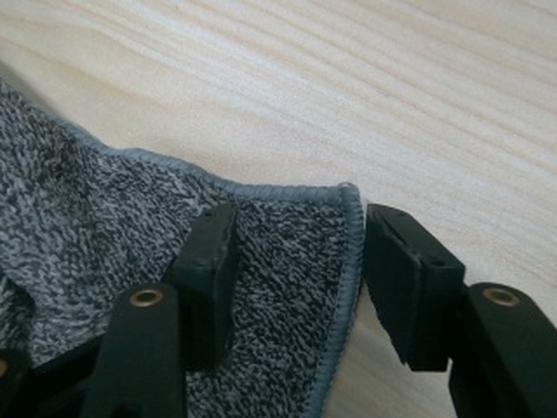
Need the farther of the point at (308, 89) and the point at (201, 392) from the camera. It's the point at (308, 89).
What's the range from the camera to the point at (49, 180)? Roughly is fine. The point at (49, 180) sits about 11 centimeters away.
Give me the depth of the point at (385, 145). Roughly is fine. 13 centimeters or so.
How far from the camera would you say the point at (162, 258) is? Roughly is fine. 10 centimeters, roughly.
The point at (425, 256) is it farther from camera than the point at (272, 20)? No.
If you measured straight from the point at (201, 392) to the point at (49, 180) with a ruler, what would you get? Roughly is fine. It's about 7 centimeters.
